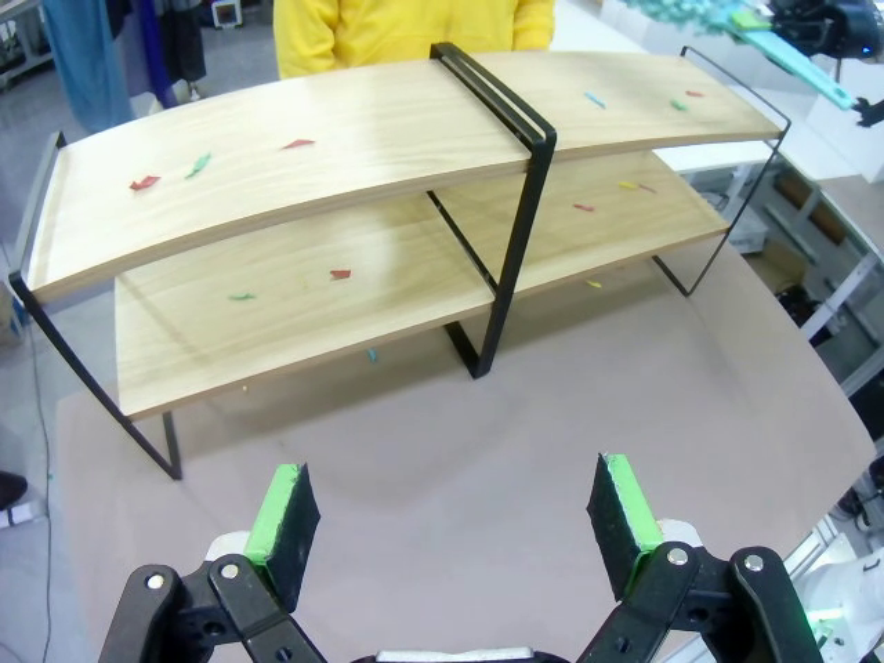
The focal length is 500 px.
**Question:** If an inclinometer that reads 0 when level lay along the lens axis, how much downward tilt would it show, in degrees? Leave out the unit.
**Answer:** 55

